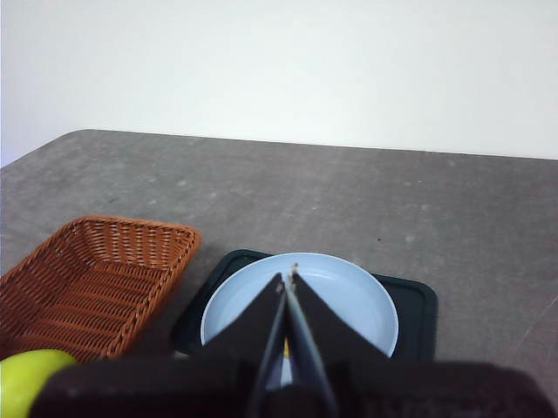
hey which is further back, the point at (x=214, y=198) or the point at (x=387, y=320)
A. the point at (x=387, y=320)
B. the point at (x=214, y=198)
B. the point at (x=214, y=198)
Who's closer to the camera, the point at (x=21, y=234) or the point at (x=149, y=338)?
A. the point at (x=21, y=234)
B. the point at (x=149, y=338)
B. the point at (x=149, y=338)
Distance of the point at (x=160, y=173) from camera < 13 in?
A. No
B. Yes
A. No
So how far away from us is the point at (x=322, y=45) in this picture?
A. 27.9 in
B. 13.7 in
A. 27.9 in
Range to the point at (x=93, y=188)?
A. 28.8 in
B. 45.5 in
A. 28.8 in
